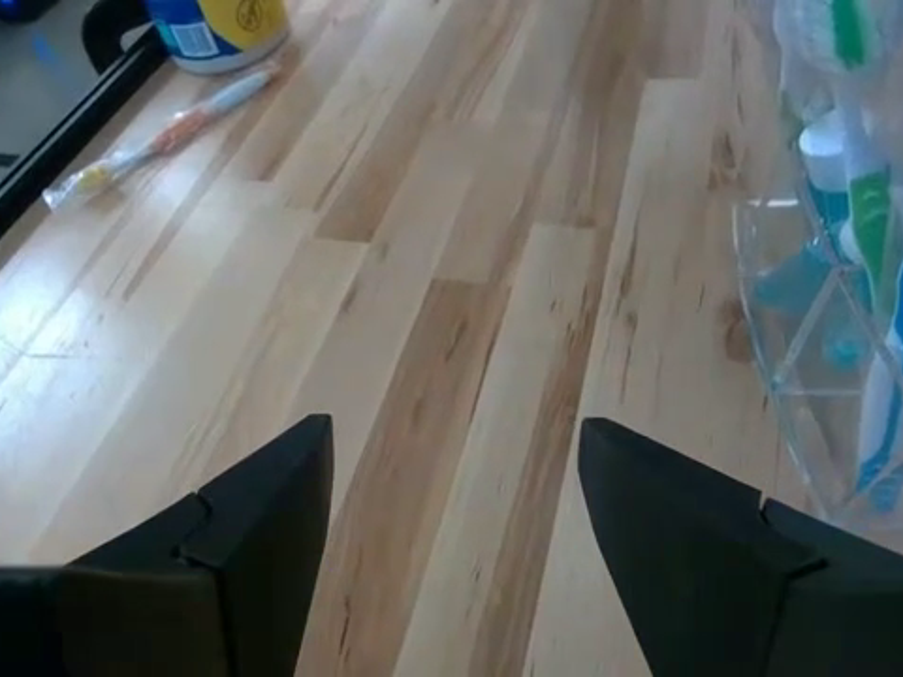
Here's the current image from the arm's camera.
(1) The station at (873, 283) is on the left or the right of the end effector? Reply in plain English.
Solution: From what I can see, right.
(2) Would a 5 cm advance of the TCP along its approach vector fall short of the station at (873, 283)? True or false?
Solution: True.
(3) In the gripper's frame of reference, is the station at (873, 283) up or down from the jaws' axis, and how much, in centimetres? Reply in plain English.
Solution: Looks like 1.0 cm up.
